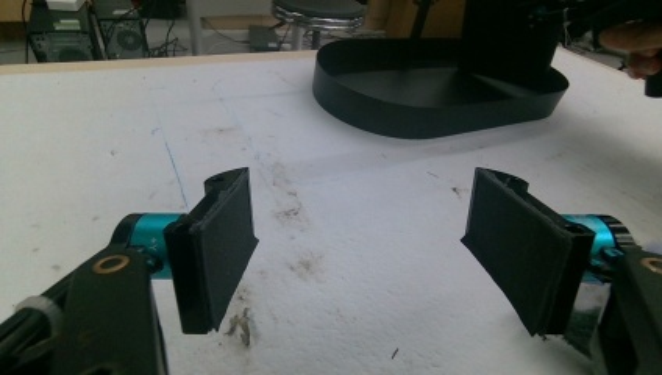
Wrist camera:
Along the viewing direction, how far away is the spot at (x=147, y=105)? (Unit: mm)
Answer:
Roughly 271 mm from the viewpoint.
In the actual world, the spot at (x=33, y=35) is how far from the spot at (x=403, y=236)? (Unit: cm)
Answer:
139 cm
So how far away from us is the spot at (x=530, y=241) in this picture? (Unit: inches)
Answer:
3 in, roughly.
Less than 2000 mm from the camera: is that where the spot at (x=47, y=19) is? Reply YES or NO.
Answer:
YES
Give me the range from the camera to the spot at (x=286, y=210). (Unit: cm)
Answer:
Somewhere near 20 cm.
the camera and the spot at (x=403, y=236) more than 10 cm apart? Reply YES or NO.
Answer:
YES
